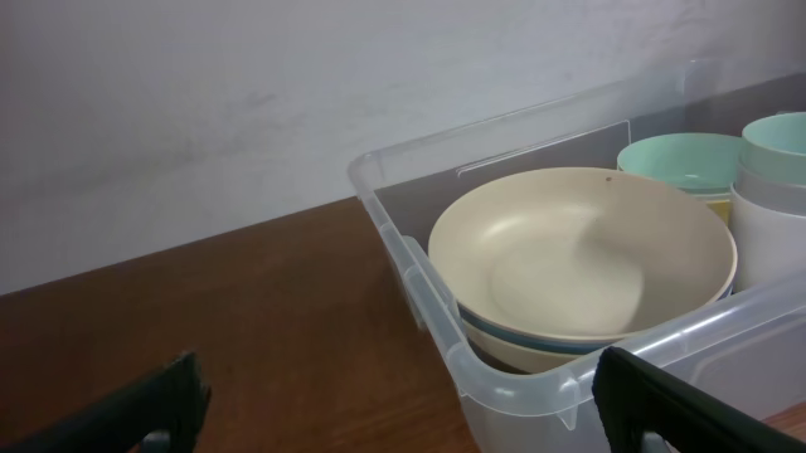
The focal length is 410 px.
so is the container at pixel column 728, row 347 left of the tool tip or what No
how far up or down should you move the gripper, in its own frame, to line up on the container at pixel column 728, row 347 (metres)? down 0.034
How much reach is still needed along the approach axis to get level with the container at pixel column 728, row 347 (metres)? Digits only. 0.044
